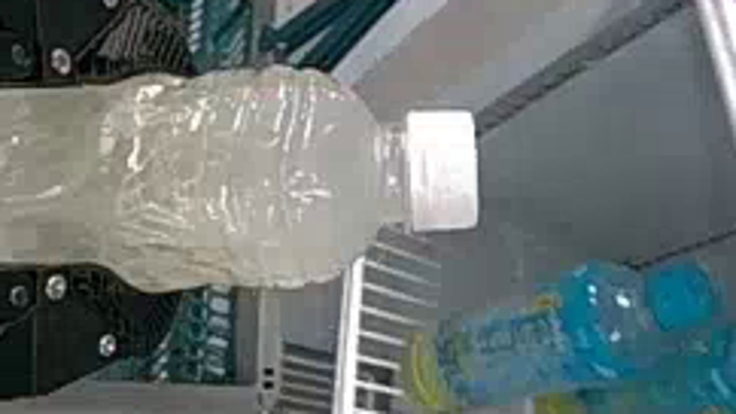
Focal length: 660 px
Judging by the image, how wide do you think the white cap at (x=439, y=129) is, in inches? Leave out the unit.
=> 0.7
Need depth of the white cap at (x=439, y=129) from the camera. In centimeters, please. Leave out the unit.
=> 16.3
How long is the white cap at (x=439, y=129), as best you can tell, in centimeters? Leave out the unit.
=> 2.9
